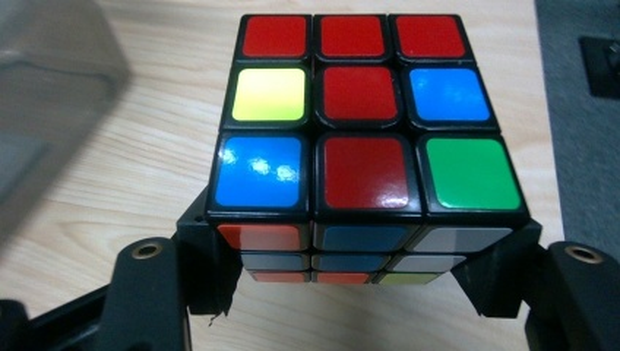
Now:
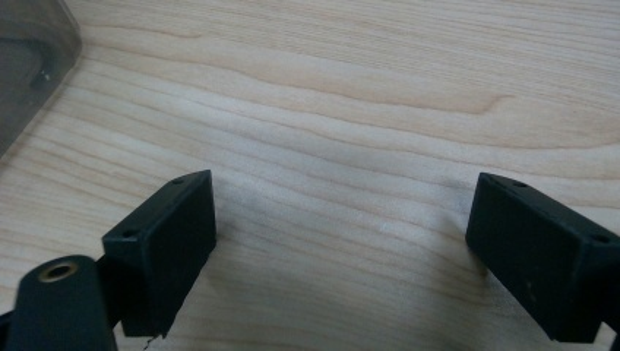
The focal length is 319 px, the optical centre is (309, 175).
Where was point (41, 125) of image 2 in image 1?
[107, 123]
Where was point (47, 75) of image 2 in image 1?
[110, 94]
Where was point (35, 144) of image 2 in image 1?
[103, 133]
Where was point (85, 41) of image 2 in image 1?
[132, 73]
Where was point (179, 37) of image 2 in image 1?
[191, 70]
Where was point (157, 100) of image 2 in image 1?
[176, 108]
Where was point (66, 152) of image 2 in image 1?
[122, 139]
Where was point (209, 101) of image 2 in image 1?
[209, 109]
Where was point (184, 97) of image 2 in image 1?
[193, 106]
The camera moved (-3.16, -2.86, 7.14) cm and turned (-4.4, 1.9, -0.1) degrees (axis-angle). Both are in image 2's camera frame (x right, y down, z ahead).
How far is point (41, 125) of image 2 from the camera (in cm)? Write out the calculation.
Match in image 1: (107, 123)
Lens distortion: small
With the camera's turn undone = (107, 123) rotated by (4.4, -1.9, 0.1) degrees = (89, 96)
Disparity in x = 89 - 41 = 48 px
Pixels from centre = 89 - 309 = -220 px
Depth = (focal length * move right - pixels from centre * move ahead) / disparity = (319 * (-3.16) - (-220) * 7.14) / 48 = (-1008.04 - (-1570.8)) / 48 = 562.76 / 48 = 11.7 cm
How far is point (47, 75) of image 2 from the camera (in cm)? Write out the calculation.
Match in image 1: (110, 94)
Lens distortion: small
With the camera's turn undone = (110, 94) rotated by (4.4, -1.9, 0.1) degrees = (90, 65)
Disparity in x = 90 - 47 = 43 px
Pixels from centre = 90 - 309 = -219 px
Depth = (focal length * move right - pixels from centre * move ahead) / disparity = (319 * (-3.16) - (-219) * 7.14) / 43 = (-1008.04 - (-1563.66)) / 43 = 555.62 / 43 = 12.9 cm
